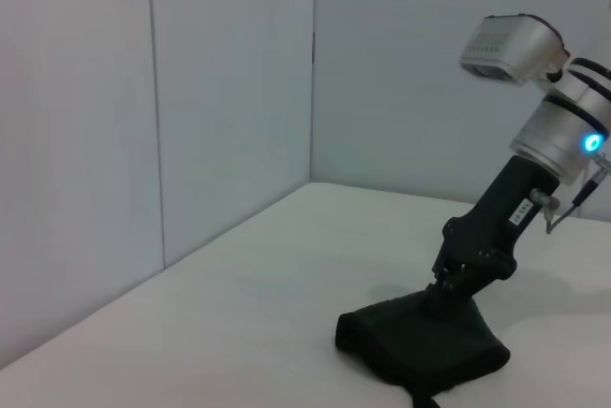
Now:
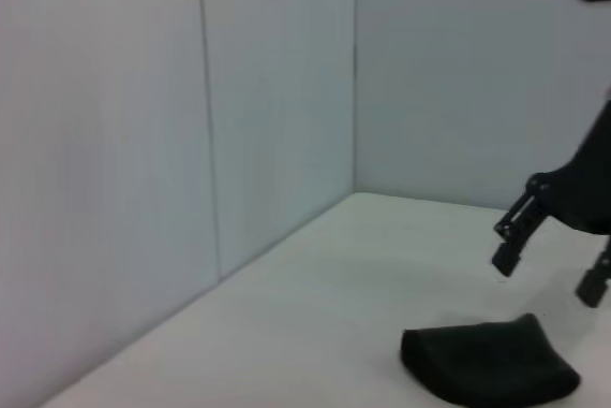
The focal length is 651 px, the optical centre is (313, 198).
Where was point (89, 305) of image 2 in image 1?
[18, 288]
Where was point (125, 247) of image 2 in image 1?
[58, 230]
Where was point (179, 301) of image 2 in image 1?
[117, 287]
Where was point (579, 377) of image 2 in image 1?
[508, 353]
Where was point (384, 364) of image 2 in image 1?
[322, 346]
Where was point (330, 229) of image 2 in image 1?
[279, 217]
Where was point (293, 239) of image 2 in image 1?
[240, 227]
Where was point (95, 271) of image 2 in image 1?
[24, 253]
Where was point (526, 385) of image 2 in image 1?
[460, 364]
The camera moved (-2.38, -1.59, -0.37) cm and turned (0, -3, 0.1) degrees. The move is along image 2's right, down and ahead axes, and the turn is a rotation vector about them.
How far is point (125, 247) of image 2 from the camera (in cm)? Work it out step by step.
Same point in image 1: (58, 230)
Lens distortion: small
With the camera's turn undone = (58, 230) rotated by (0, 3, -0.1) degrees = (97, 230)
Parallax in x = 97 − 125 = -28 px
Pixels from centre = 97 − 313 = -216 px
Depth = (focal length × move right − pixels from centre × move ahead) / parallax = (651 × (-2.38) − (-216) × (-0.37)) / (-28) = (-1549.38 − 79.92) / (-28) = -1629.3 / (-28) = 58.2 cm
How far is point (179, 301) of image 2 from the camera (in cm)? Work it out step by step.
Same point in image 1: (117, 287)
Lens distortion: small
With the camera's turn undone = (117, 287) rotated by (0, 3, -0.1) degrees = (154, 286)
Parallax in x = 154 − 179 = -25 px
Pixels from centre = 154 − 313 = -159 px
Depth = (focal length × move right − pixels from centre × move ahead) / parallax = (651 × (-2.38) − (-159) × (-0.37)) / (-25) = (-1549.38 − 58.83) / (-25) = -1608.21 / (-25) = 64.3 cm
